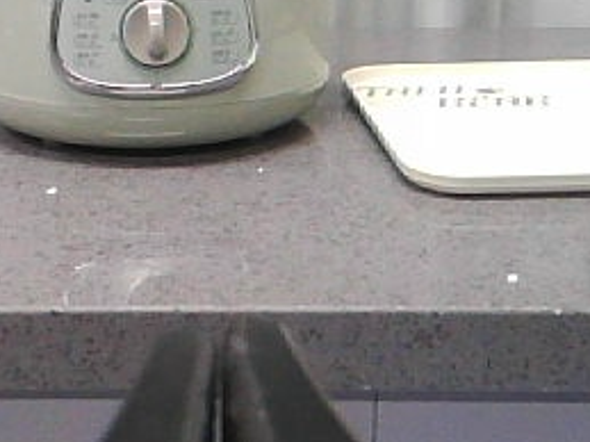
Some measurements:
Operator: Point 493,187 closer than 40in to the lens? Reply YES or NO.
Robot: YES.
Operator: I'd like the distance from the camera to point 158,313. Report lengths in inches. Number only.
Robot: 19.4
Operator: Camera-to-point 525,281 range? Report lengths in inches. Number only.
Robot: 20.9
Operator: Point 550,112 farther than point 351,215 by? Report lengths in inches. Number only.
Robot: 7.2
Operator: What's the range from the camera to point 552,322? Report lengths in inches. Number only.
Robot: 19.9
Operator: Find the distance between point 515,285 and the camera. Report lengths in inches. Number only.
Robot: 20.6
